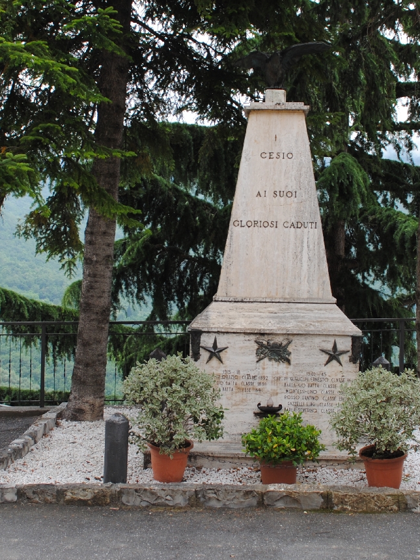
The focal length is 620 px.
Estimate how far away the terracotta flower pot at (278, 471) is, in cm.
484.4
